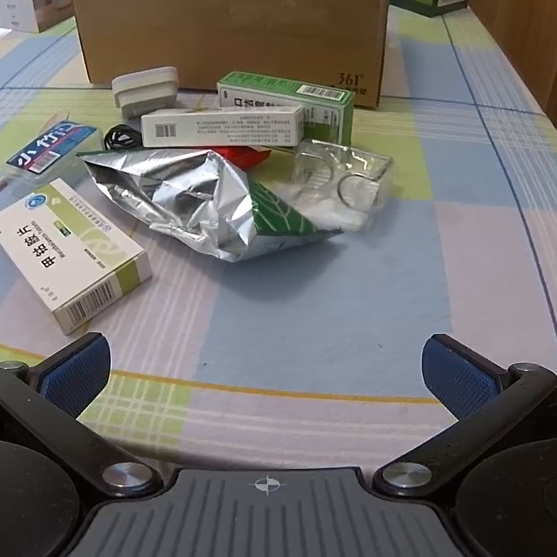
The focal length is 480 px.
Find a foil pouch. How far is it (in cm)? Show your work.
Position in the image: (195, 197)
Edge pixels: (180, 240), (230, 163)
Apparent span = sqrt((230 - 180)^2 + (240 - 163)^2) = 92 px
Real span ≈ 6.0 cm
Distance from the camera = focal length * real span / apparent span = 480 * 6.0 / 92 = 31.3 cm
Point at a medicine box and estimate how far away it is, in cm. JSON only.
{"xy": [74, 258], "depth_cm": 28.5}
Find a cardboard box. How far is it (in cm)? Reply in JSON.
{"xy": [301, 10], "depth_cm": 41.1}
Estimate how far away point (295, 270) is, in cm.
31.0
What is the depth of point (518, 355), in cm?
25.2
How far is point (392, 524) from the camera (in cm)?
4.7
